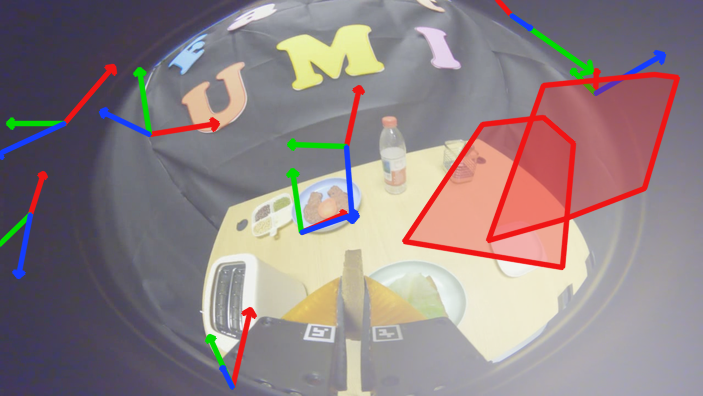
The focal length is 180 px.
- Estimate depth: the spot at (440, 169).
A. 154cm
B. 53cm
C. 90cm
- B
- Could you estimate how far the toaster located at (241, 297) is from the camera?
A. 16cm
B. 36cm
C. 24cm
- A
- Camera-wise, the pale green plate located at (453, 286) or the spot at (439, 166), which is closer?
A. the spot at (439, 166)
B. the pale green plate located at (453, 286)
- B
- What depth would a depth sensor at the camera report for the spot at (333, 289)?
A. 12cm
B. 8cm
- A
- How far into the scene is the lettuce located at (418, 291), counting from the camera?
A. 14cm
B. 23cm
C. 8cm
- B
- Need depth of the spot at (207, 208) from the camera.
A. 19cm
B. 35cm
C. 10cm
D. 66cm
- D
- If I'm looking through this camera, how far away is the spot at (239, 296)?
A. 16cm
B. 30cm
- A
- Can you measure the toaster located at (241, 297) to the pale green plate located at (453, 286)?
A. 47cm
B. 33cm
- B
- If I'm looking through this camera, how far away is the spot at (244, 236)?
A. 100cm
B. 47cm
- B
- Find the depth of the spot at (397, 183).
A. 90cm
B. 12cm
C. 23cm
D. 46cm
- D
